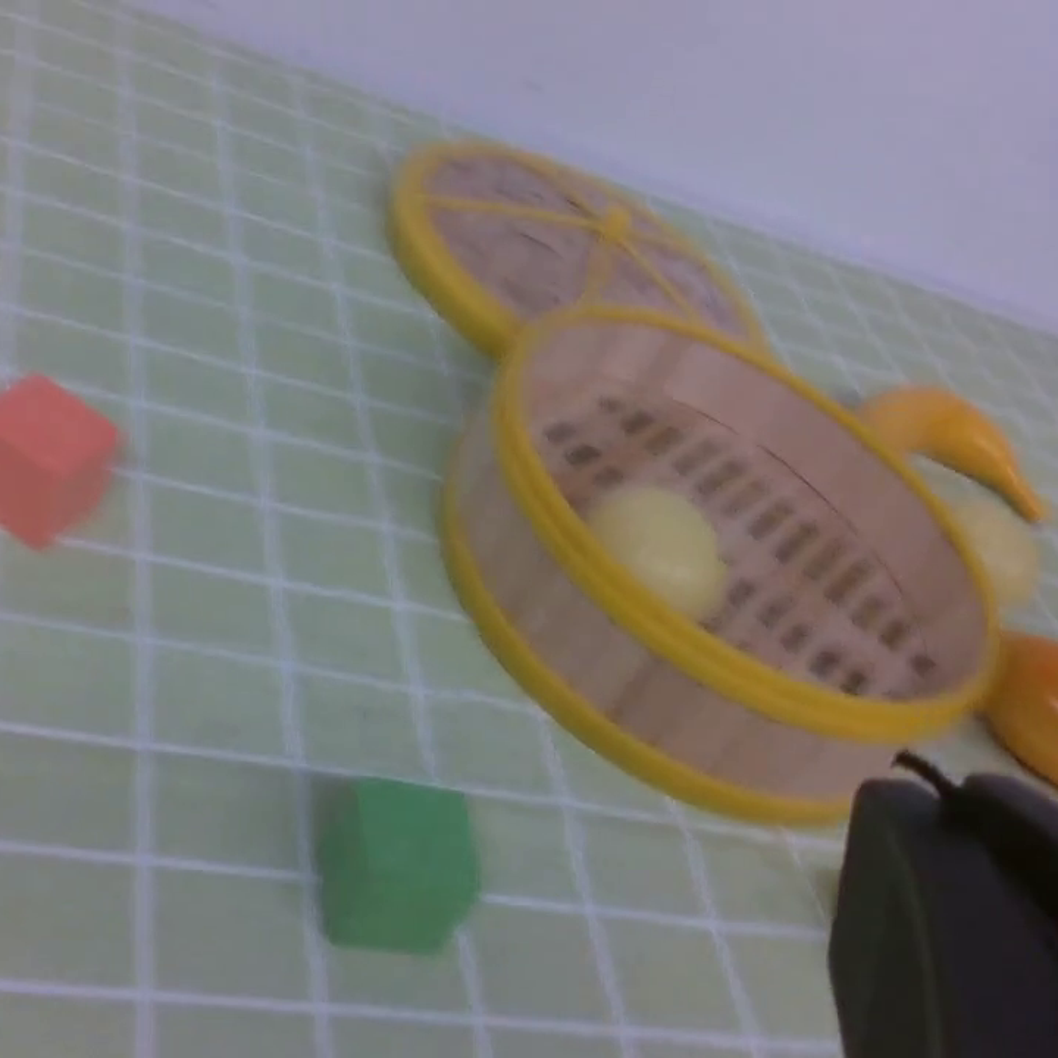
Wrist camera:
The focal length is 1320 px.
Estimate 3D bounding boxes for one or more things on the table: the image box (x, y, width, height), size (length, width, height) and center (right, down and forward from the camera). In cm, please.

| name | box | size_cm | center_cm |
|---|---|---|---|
| green block | [317, 779, 164, 175] | [3.7, 3.5, 3.5] | [-4.1, 9.9, 37.8] |

